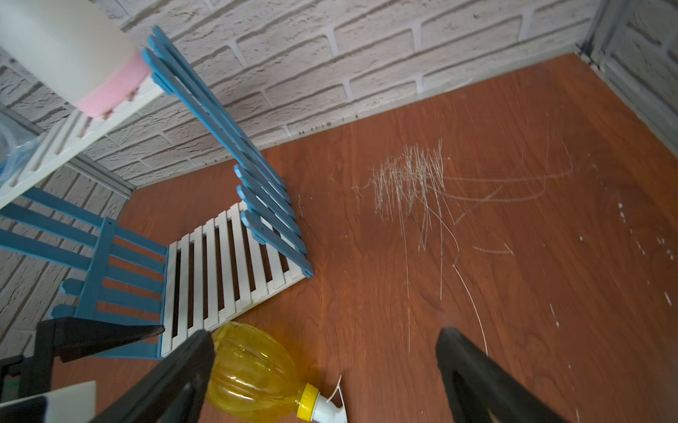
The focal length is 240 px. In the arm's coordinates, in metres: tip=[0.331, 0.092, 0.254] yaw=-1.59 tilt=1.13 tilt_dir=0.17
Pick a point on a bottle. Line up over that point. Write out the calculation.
Bottle: pixel (257, 386)
Going straight down, the gripper lands at: (407, 378)
Error right in the picture: about -0.156 m
Error up in the picture: about -0.010 m
Picture right, in the arm's axes = (cos(yaw), sin(yaw)) = (cos(-1.59), sin(-1.59)) = (-0.019, -1.000)
Picture up, in the arm's axes = (-sin(yaw), cos(yaw)) = (1.000, -0.019)
Move = error right * picture right + error up * picture up = -0.156 * (-0.019, -1.000) + (-0.010) * (1.000, -0.019) = (-0.007, 0.156) m
New position = tip + move = (0.331, 0.092) + (-0.007, 0.156) = (0.324, 0.248) m
Length of the move = sqrt((-0.007)^2 + 0.156^2) = 0.156 m
Lined up before moving (within 0.02 m)? 0.156 >= 0.02, so no
